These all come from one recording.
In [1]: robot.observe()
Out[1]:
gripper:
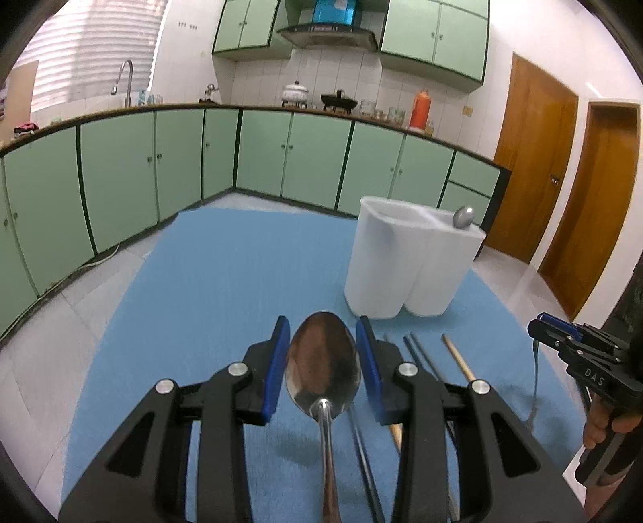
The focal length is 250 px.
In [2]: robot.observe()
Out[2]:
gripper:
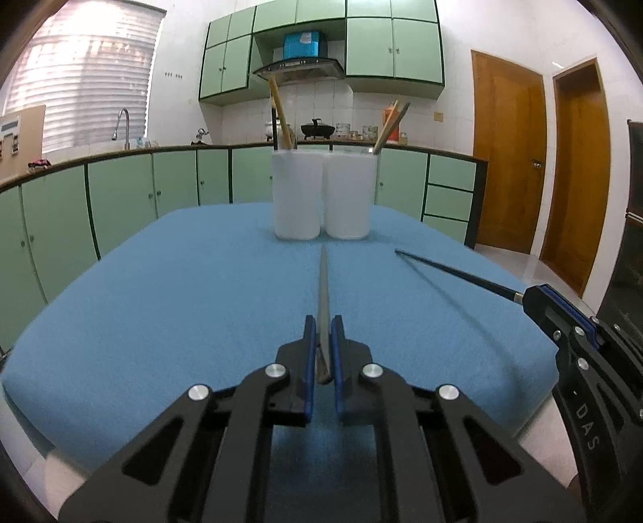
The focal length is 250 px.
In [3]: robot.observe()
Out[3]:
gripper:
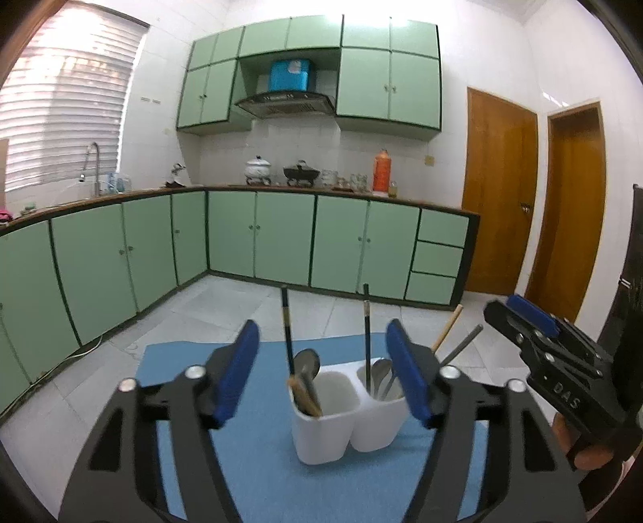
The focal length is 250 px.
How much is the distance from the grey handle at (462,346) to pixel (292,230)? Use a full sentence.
In the real scene, the grey handle at (462,346) and pixel (292,230) are separated by 166.1 centimetres, point to point.
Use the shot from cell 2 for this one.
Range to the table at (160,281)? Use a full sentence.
The camera is separated from the table at (160,281) by 21.3 centimetres.
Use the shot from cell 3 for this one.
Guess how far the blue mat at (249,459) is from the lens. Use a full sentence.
The blue mat at (249,459) is at a depth of 24.1 centimetres.
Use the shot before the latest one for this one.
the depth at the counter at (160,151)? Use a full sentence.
The estimated depth of the counter at (160,151) from the camera is 123.4 centimetres.
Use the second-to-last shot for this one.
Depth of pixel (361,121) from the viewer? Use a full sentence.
The z-distance from the camera to pixel (361,121) is 206.1 centimetres.
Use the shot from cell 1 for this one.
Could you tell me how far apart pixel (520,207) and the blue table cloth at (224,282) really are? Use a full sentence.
The segment joining pixel (520,207) and the blue table cloth at (224,282) has a length of 264.6 centimetres.
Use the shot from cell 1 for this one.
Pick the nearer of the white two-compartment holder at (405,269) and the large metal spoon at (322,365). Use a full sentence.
Out of the white two-compartment holder at (405,269) and the large metal spoon at (322,365), closest to the camera is the large metal spoon.
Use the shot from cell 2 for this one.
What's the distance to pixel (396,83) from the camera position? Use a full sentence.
Pixel (396,83) has a depth from the camera of 155.2 centimetres.
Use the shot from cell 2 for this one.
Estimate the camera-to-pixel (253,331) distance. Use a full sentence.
Measured from the camera, pixel (253,331) is 16.0 centimetres away.
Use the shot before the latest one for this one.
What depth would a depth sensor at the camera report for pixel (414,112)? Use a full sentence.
Along the camera's viewing axis, pixel (414,112) is 188.0 centimetres out.
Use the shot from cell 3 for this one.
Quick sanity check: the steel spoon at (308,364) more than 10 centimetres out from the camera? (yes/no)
yes
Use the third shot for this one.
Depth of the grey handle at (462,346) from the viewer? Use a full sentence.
Seen from the camera, the grey handle at (462,346) lies at a depth of 22.6 centimetres.
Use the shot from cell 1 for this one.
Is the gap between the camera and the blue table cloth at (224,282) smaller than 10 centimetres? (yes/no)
no
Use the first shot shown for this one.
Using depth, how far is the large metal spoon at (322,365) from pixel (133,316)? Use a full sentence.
Taking depth into account, the large metal spoon at (322,365) and pixel (133,316) are 23.4 centimetres apart.
